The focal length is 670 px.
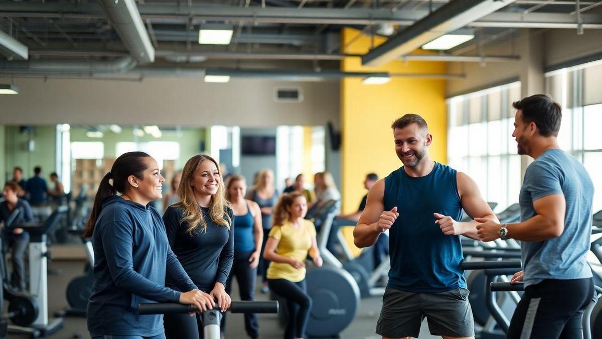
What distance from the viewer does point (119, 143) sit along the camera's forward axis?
12.6 meters

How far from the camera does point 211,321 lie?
2.32 meters

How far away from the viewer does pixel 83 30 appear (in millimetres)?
10383

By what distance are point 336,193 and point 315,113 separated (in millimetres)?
3326

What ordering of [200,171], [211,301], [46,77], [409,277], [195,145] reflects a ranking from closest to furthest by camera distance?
[211,301] < [409,277] < [200,171] < [46,77] < [195,145]

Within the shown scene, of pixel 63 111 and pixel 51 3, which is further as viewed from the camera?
pixel 63 111

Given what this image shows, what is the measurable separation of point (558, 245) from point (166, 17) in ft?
17.9

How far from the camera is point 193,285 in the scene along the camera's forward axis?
289 cm

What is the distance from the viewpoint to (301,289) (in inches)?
201

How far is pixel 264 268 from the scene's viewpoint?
8.17 m

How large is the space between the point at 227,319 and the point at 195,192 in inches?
149

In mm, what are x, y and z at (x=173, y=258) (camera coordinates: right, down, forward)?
(-560, 391, 2947)

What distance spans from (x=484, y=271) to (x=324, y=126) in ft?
29.7

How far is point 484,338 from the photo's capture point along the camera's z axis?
5.75 meters

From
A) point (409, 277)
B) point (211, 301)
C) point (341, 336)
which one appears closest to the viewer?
point (211, 301)

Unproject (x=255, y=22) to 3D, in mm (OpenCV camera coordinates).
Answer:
(-490, -1588, 7262)

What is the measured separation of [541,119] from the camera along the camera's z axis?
2.45 meters

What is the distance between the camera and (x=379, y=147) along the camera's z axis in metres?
11.5

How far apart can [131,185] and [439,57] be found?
7864mm

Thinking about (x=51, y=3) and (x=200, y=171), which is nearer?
(x=200, y=171)

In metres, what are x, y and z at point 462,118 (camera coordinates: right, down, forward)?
(2.73, -0.86, 11.35)

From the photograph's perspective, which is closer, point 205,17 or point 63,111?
point 205,17

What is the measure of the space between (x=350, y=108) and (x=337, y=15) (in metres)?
4.39
